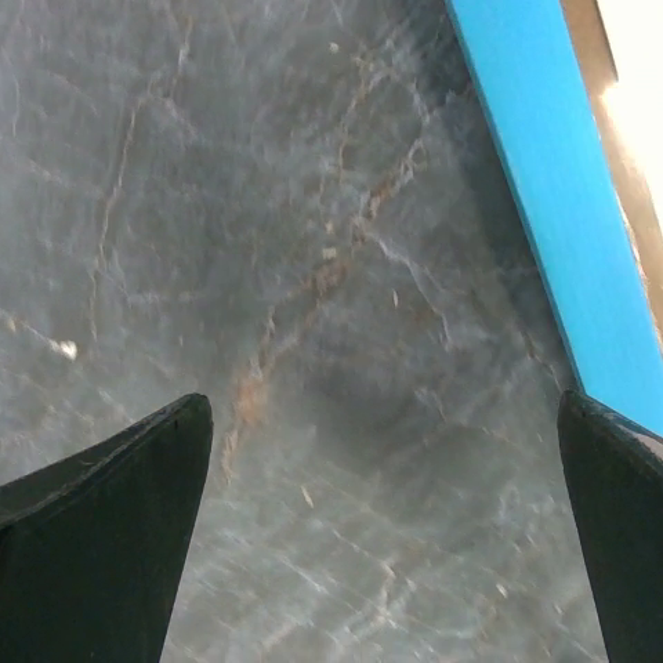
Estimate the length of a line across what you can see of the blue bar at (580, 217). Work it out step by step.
Actual span ≈ 2.1 cm
Edges: (528, 233), (617, 207)
Apparent span = sqrt((617 - 528)^2 + (233 - 207)^2) = 93 px
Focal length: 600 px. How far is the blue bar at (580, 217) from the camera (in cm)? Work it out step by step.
Distance from the camera = focal length * actual span / apparent span = 600 * 2.1 / 93 = 13.5 cm
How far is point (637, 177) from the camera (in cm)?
14.8
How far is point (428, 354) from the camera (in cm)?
17.1
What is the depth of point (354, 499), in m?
0.189
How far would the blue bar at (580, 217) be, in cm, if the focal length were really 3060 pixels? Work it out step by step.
Distance from the camera = focal length * actual span / apparent span = 3060 * 2.1 / 93 = 69.1 cm
